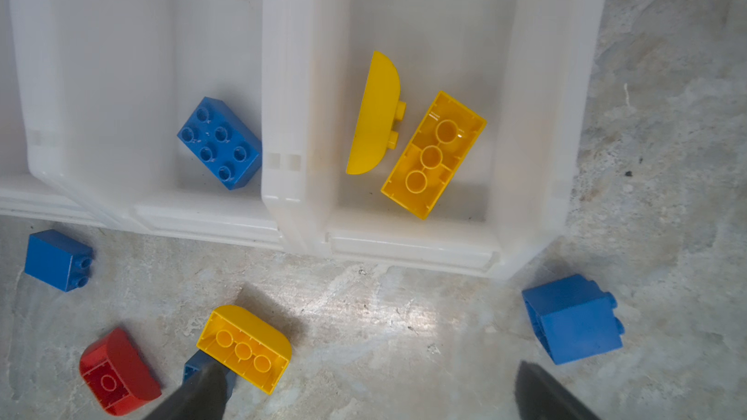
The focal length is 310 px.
Taking min over x of the image's centre point and the blue lego @ (577,326), which would be picked, the object or the centre?
The centre
Moving the blue lego @ (577,326) the greatest distance sideways to touch a side border, which border, right or left, would it touch?
Left
